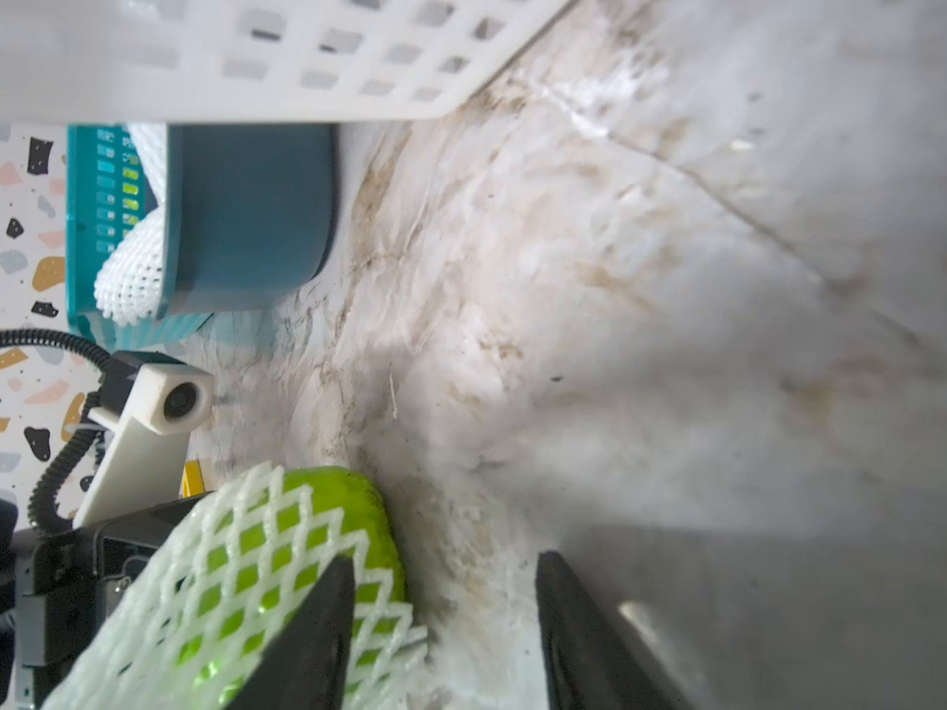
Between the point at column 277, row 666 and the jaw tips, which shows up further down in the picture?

the point at column 277, row 666

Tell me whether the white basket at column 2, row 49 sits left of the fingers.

yes

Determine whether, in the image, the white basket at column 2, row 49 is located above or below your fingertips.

above

